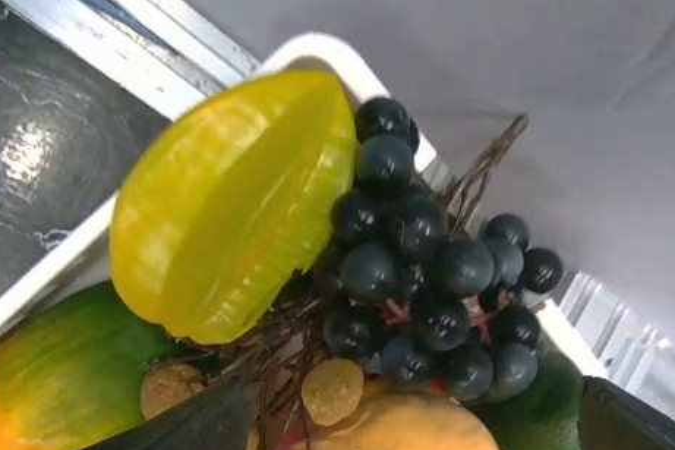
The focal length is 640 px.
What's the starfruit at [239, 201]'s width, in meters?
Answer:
From the image, the width of the starfruit at [239, 201] is estimated at 0.057m.
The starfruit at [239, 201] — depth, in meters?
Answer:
The starfruit at [239, 201] is at a depth of 0.189m.
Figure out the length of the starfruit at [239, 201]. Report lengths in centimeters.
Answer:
In the real world, the longest dimension of the starfruit at [239, 201] is about 9.7cm.
